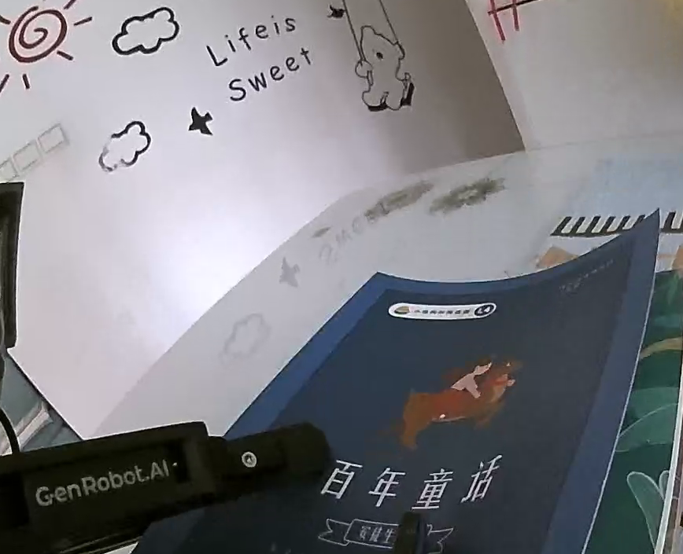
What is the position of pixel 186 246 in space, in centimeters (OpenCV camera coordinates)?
(-48.1, -11.5, 145.5)

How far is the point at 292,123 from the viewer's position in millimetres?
1736

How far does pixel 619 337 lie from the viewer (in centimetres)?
13.4

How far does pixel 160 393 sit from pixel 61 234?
1015 mm

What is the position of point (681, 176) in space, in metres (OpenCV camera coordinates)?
(0.242, -0.093, 0.296)

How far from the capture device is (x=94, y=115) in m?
1.267

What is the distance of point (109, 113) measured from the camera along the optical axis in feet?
4.257

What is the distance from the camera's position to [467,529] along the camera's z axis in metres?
0.112

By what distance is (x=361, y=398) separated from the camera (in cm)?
18.8

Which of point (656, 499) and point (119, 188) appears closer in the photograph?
point (656, 499)

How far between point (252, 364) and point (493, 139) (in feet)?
8.368

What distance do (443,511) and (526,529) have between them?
0.108 feet

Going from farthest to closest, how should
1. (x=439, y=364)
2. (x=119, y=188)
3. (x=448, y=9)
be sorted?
(x=448, y=9), (x=119, y=188), (x=439, y=364)

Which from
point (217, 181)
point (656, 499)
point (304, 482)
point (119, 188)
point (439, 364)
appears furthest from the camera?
point (217, 181)

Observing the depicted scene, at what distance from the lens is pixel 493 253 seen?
322mm

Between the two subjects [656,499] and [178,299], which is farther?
[178,299]

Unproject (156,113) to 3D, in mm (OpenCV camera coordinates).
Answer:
(-594, -539, 1400)

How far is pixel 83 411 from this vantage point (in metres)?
1.212

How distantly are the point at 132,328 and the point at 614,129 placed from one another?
129.0 centimetres

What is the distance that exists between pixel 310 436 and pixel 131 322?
1314 millimetres

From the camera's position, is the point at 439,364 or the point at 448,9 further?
the point at 448,9

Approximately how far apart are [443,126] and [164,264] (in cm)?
152.4

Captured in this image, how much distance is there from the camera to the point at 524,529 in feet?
0.316
